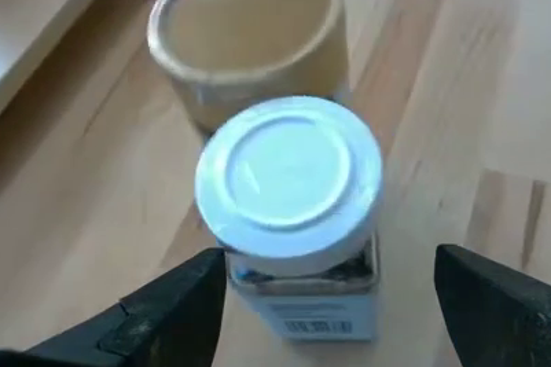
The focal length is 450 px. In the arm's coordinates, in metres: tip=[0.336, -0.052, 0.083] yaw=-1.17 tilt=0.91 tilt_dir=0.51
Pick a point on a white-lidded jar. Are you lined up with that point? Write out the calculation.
White-lidded jar: pixel (289, 186)
Spot straight below the gripper: (325, 267)
Error right in the image ≈ -0.007 m
Error up in the image ≈ 0.015 m
Image right, in the arm's axes = (cos(yaw), sin(yaw)) = (cos(-1.17), sin(-1.17)) = (0.390, -0.921)
Image up, in the arm's axes = (-sin(yaw), cos(yaw)) = (0.921, 0.390)
Move = error right × image right + error up × image up = -0.007 × (0.390, -0.921) + 0.015 × (0.921, 0.390) = (0.011, 0.012) m
New position = tip + move = (0.336, -0.052) + (0.011, 0.012) = (0.347, -0.040) m
Length of the move = √(0.011² + 0.012²) = 0.016 m
Lined up (within 0.02 m)? 0.016 < 0.02, so yes
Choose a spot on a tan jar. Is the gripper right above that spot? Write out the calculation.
Tan jar: pixel (242, 28)
Spot straight below the gripper: (325, 267)
Error right in the image ≈ -0.021 m
Error up in the image ≈ 0.078 m
Image right, in the arm's axes = (cos(yaw), sin(yaw)) = (cos(-1.17), sin(-1.17)) = (0.390, -0.921)
Image up, in the arm's axes = (-sin(yaw), cos(yaw)) = (0.921, 0.390)
Move = error right × image right + error up × image up = -0.021 × (0.390, -0.921) + 0.078 × (0.921, 0.390) = (0.064, 0.050) m
New position = tip + move = (0.336, -0.052) + (0.064, 0.050) = (0.400, -0.002) m
Length of the move = √(0.064² + 0.050²) = 0.081 m
Lined up (within 0.02 m)? 0.081 ≥ 0.02, so no
